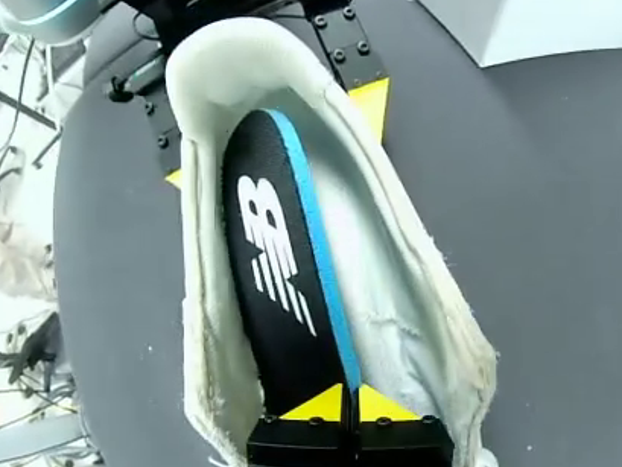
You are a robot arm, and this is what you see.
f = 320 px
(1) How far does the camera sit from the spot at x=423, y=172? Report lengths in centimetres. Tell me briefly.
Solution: From the viewpoint of this photo, the spot at x=423, y=172 is 17.6cm away.
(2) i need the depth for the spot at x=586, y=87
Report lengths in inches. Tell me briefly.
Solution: Along the camera's viewing axis, the spot at x=586, y=87 is 6.4in out.
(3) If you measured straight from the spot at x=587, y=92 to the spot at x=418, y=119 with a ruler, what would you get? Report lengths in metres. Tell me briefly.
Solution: As the crow flies, the spot at x=587, y=92 to the spot at x=418, y=119 is 0.150m.
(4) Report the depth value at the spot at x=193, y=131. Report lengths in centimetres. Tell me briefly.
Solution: The spot at x=193, y=131 appears at a camera distance of 10.7cm.
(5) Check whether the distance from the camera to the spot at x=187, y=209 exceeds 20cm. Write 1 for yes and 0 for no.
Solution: 0
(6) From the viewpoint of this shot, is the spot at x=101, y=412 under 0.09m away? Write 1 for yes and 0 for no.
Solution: 0
